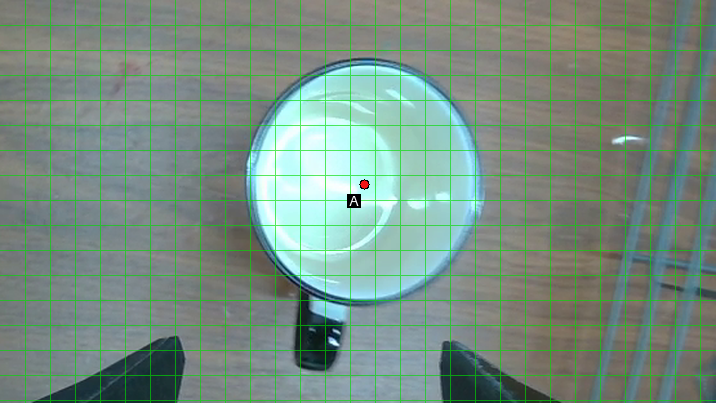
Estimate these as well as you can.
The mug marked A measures 0.086 metres across.
